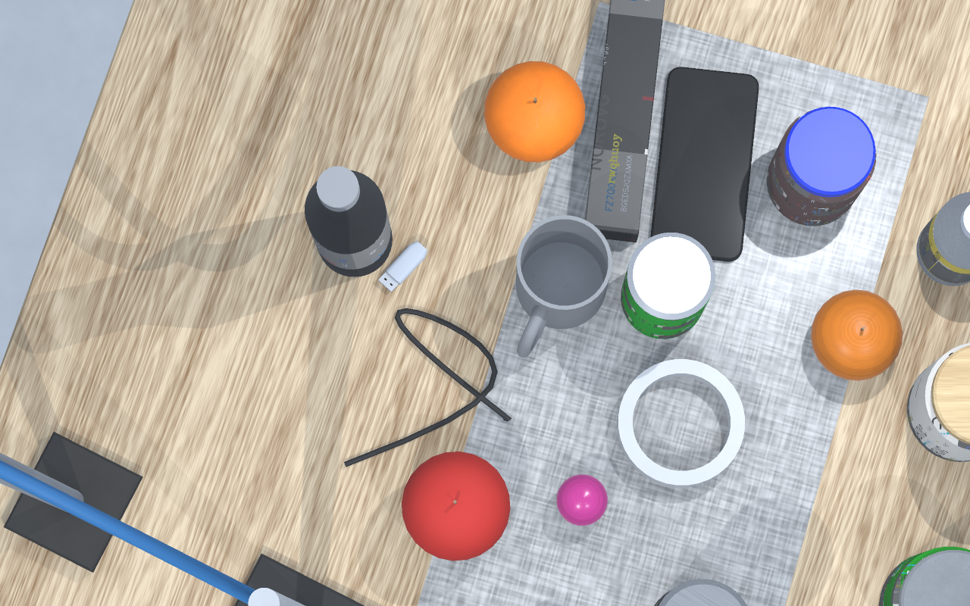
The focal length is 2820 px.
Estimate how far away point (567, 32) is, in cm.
224.9
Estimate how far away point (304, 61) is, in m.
2.247
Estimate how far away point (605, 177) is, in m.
2.193
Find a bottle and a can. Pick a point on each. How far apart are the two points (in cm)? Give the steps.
Bottle: pixel (348, 222), depth ≈ 205.1 cm
Can: pixel (668, 285), depth ≈ 209.6 cm
Difference across the image ≈ 24.0 cm
Depth difference = 209.6 - 205.1 = 4.5 cm
Distance = √(difference across the image² + depth difference²) = √(24.0² + 4.5²) = 24.4 cm
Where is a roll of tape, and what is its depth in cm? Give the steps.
Pixel: (699, 375)
Edges: (635, 468), (725, 377)
Size in the image = √((725 - 635)² + (468 - 377)²) = 128 px
Physical size ≈ 10.0 cm
Distance from the camera = focal length × physical size / size in the image = 2820 × 10.0 / 128 = 220.3 cm
